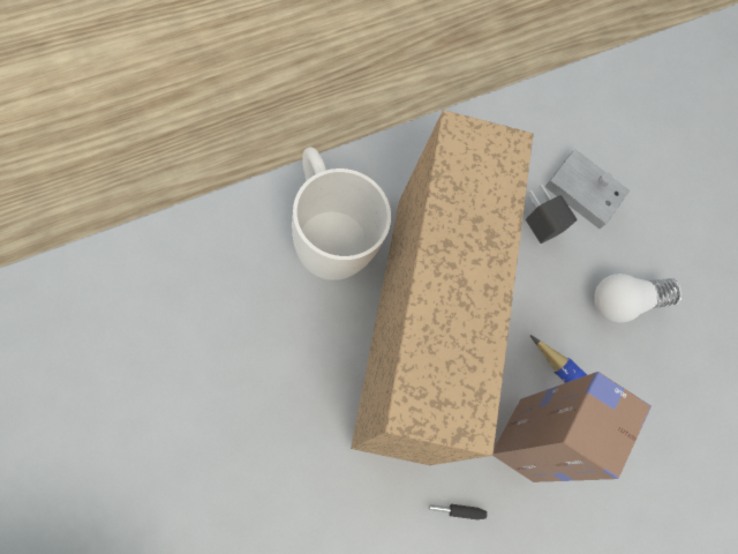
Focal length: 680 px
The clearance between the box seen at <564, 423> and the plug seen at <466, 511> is 4.2 cm.
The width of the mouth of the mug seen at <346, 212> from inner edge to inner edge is 7.2 cm.
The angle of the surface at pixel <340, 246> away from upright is 90 degrees.
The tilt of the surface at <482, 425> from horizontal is 0 degrees.
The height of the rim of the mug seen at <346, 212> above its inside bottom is 7.0 cm.
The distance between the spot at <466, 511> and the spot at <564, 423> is 13.9 cm.
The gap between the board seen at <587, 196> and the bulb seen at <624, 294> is 5.4 cm.
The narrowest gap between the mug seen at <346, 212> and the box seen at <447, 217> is 1.2 cm.
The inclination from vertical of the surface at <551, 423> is 0 degrees.
